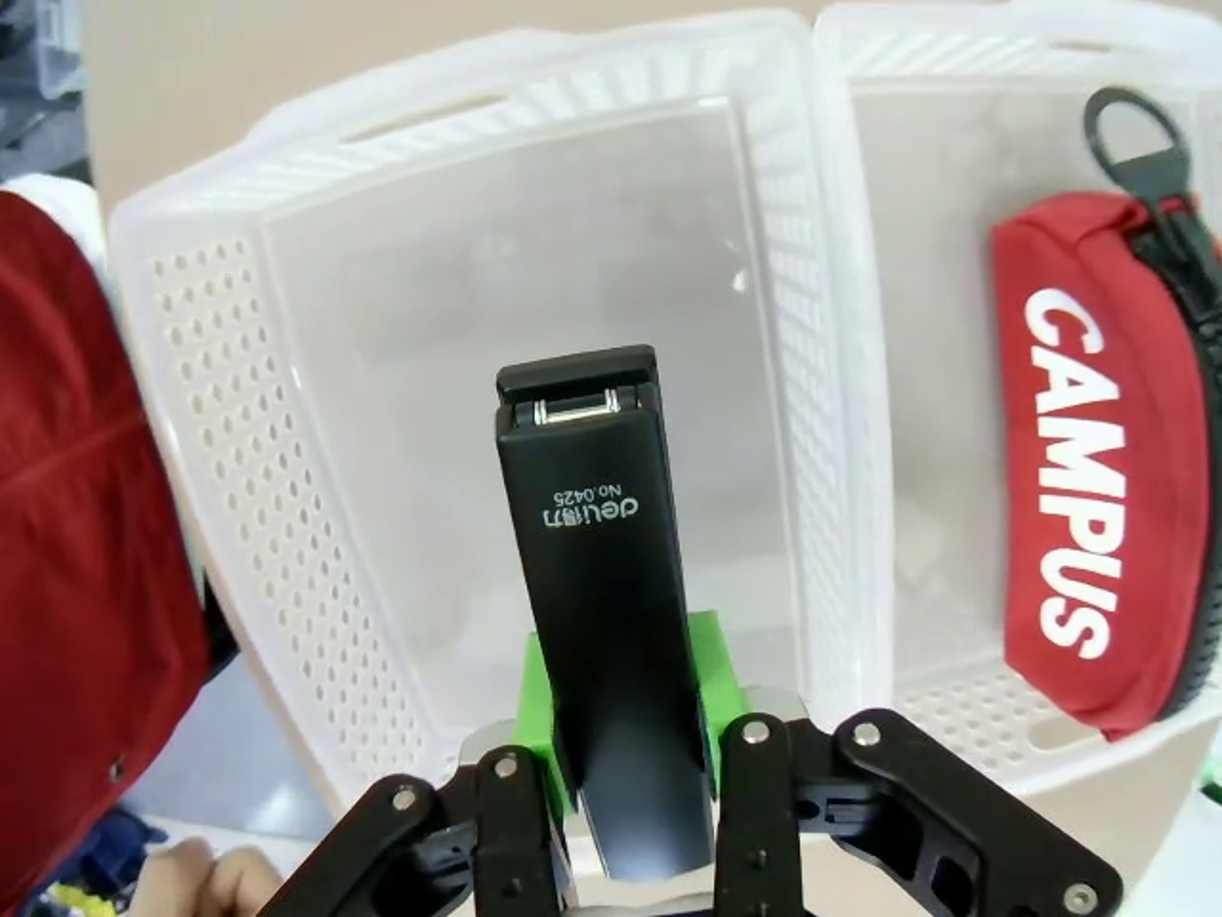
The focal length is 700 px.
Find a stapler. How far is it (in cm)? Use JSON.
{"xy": [598, 595], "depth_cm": 11.5}
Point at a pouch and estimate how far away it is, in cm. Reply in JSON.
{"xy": [1089, 518], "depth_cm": 22.0}
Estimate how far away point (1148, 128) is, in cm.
19.7
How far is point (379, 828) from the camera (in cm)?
9.1
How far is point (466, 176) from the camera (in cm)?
22.7
